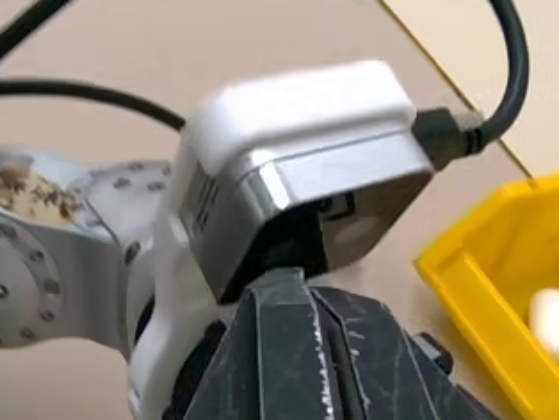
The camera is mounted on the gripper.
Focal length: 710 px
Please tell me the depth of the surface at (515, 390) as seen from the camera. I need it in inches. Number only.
12.9
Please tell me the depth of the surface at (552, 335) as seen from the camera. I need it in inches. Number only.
14.2
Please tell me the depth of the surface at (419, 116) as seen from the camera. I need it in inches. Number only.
5.9
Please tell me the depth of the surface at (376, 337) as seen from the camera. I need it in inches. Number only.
2.9
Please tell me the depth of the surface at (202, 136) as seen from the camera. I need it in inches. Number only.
5.0
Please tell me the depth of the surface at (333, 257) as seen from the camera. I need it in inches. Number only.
5.7
